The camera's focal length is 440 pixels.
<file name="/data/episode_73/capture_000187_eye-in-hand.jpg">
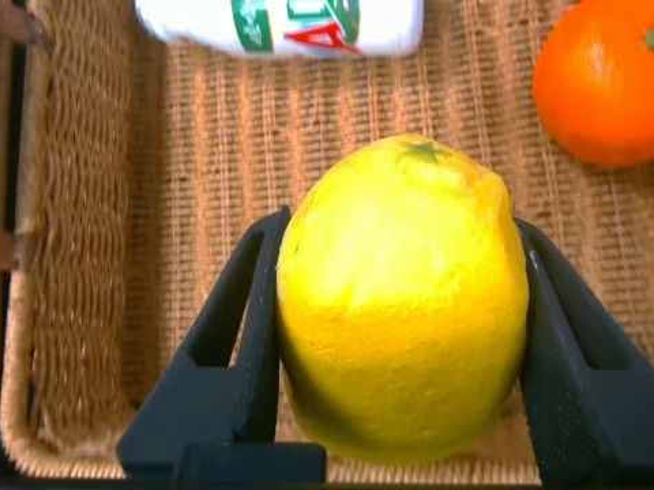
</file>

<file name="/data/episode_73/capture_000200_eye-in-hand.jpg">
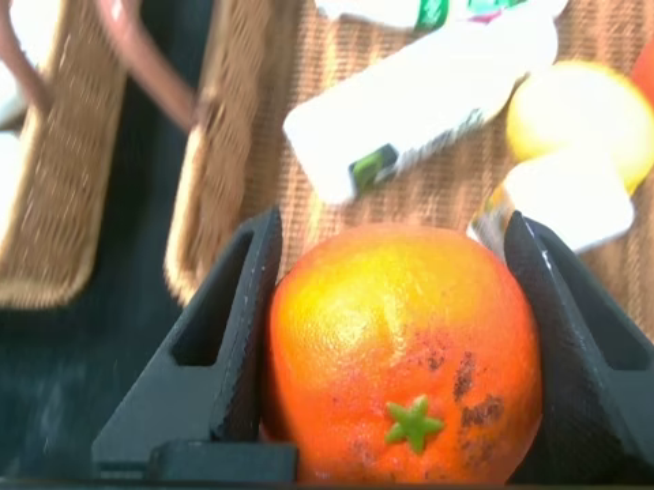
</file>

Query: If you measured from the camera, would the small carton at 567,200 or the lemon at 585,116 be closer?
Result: Going with the small carton.
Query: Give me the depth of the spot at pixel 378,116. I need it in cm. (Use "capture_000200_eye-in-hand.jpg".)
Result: It's 22.1 cm away.
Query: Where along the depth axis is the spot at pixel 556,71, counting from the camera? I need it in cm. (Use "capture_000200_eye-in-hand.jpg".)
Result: 21.6 cm, roughly.
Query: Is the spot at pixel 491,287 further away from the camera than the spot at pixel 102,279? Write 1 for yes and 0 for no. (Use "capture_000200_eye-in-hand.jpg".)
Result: 0
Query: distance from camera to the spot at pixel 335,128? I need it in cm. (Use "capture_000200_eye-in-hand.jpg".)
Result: I'd say 22.1 cm.
